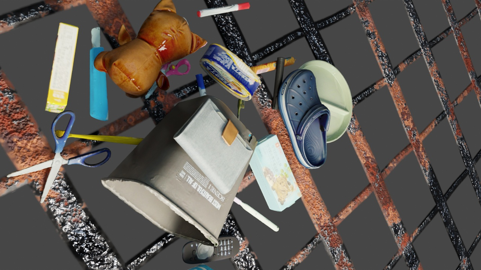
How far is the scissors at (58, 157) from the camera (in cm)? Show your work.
Edges: (67, 110), (11, 177)
Real span across the line of sight ≈ 15.4 cm
Span in pixels = √((67 − 11)² + (177 − 110)²) = 87 px
Focal length ≈ 340 px
Distance = focal length × real span / span in pixels = 340 × 15.4 / 87 = 60.2 cm
